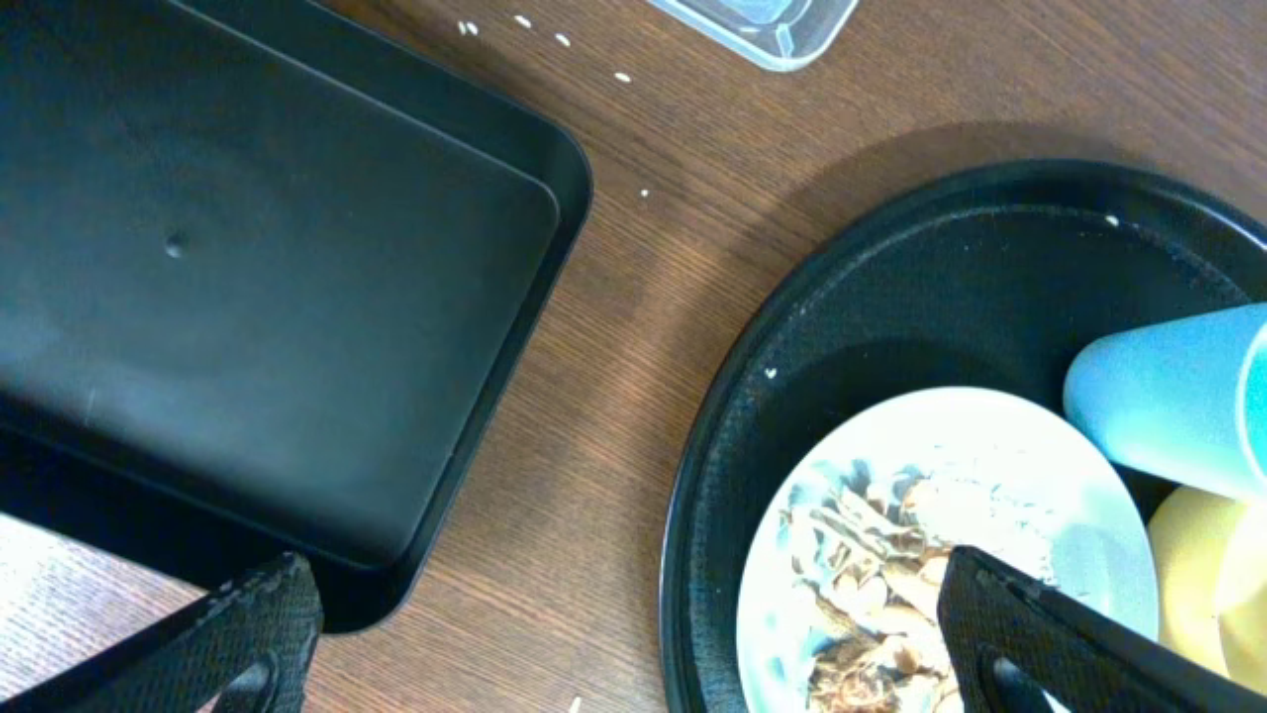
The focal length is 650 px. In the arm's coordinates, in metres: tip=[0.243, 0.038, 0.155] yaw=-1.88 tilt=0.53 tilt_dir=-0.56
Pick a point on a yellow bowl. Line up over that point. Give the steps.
Yellow bowl: at (1208, 527)
Going straight down, the gripper lands at: (572, 464)
Error right in the image ≈ 0.257 m
Error up in the image ≈ -0.024 m
Image right, in the arm's axes = (cos(yaw), sin(yaw)) = (cos(-1.88), sin(-1.88)) = (-0.304, -0.953)
Image up, in the arm's axes = (-sin(yaw), cos(yaw)) = (0.953, -0.304)
Move = error right * image right + error up * image up = 0.257 * (-0.304, -0.953) + (-0.024) * (0.953, -0.304) = (-0.101, -0.238) m
Target = tip + move = (0.243, 0.038) + (-0.101, -0.238) = (0.142, -0.200) m
Length of the move = sqrt((-0.101)^2 + (-0.238)^2) = 0.259 m
Lined up already (within 0.02 m)? 0.259 >= 0.02, so no
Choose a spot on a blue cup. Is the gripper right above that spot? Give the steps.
Blue cup: at (1163, 383)
Going straight down, the gripper lands at: (572, 464)
Error right in the image ≈ 0.216 m
Error up in the image ≈ 0.034 m
Image right, in the arm's axes = (cos(yaw), sin(yaw)) = (cos(-1.88), sin(-1.88)) = (-0.304, -0.953)
Image up, in the arm's axes = (-sin(yaw), cos(yaw)) = (0.953, -0.304)
Move = error right * image right + error up * image up = 0.216 * (-0.304, -0.953) + 0.034 * (0.953, -0.304) = (-0.033, -0.216) m
Target = tip + move = (0.243, 0.038) + (-0.033, -0.216) = (0.210, -0.178) m
Length of the move = sqrt((-0.033)^2 + (-0.216)^2) = 0.219 m
Lined up (within 0.02 m)? 0.219 >= 0.02, so no
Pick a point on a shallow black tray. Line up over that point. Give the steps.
Shallow black tray: at (292, 214)
Going straight down, the gripper lands at: (572, 464)
Error right in the image ≈ -0.109 m
Error up in the image ≈ 0.096 m
Image right, in the arm's axes = (cos(yaw), sin(yaw)) = (cos(-1.88), sin(-1.88)) = (-0.304, -0.953)
Image up, in the arm's axes = (-sin(yaw), cos(yaw)) = (0.953, -0.304)
Move = error right * image right + error up * image up = -0.109 * (-0.304, -0.953) + 0.096 * (0.953, -0.304) = (0.125, 0.075) m
Target = tip + move = (0.243, 0.038) + (0.125, 0.075) = (0.368, 0.113) m
Length of the move = sqrt(0.125^2 + 0.075^2) = 0.146 m
Lined up already (within 0.02 m)? 0.146 >= 0.02, so no
